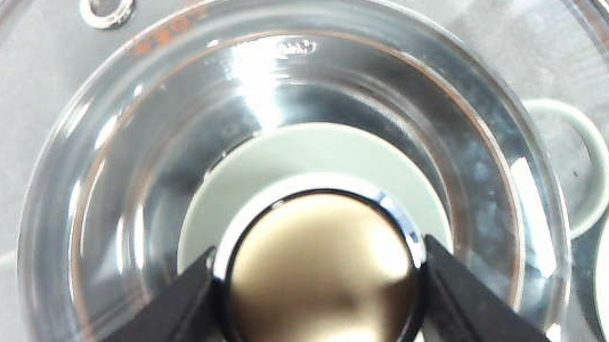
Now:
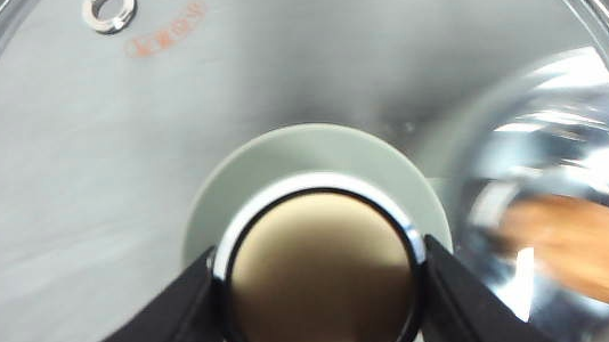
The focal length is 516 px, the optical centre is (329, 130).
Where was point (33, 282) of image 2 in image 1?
out of view
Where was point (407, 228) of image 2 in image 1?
moved
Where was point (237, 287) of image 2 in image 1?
moved
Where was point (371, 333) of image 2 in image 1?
moved
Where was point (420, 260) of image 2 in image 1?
on the gripper
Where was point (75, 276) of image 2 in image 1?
out of view
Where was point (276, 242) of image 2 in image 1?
moved
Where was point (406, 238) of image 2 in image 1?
moved
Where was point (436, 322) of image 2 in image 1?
on the gripper
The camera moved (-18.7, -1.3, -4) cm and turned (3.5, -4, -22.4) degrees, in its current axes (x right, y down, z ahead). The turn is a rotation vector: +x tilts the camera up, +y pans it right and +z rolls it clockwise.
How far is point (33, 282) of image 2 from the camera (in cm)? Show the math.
Same point in image 1: out of view, so can't triangulate
Depth ~ 38.0 cm
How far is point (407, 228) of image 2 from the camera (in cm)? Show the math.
Same point in image 1: it moved, so can't triangulate
Depth ~ 11.1 cm
